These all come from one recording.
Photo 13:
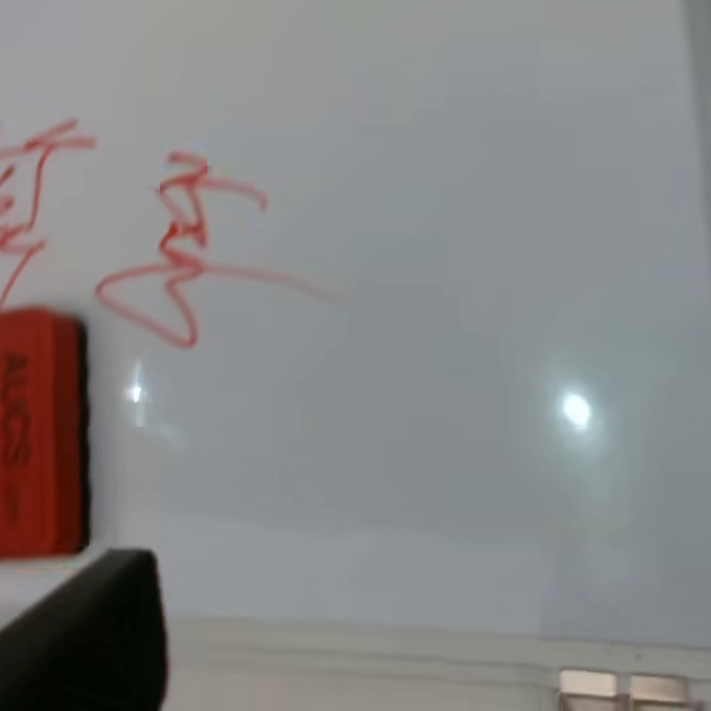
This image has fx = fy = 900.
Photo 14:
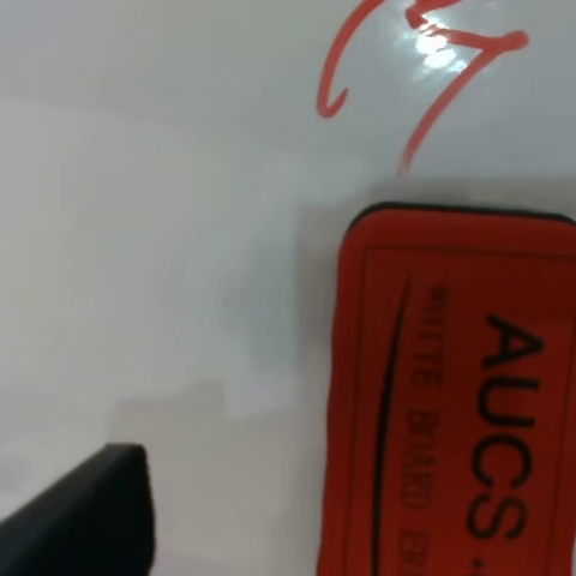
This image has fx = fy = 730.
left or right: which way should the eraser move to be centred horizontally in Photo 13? right
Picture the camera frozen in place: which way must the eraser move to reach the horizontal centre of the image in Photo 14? left
